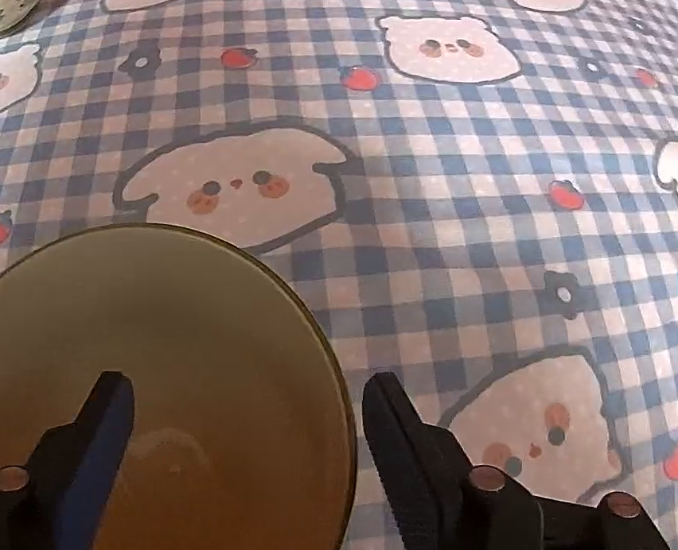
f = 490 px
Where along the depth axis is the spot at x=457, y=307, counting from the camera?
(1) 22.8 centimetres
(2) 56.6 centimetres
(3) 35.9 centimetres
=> (1)
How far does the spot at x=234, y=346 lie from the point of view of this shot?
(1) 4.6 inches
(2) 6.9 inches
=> (1)
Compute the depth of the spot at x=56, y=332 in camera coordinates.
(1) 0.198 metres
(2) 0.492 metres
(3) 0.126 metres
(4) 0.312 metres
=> (3)
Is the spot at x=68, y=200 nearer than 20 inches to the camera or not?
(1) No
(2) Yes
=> (2)
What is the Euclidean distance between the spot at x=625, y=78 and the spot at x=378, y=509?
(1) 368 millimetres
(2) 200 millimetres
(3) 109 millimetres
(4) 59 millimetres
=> (1)
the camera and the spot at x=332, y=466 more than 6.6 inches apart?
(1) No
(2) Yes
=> (1)
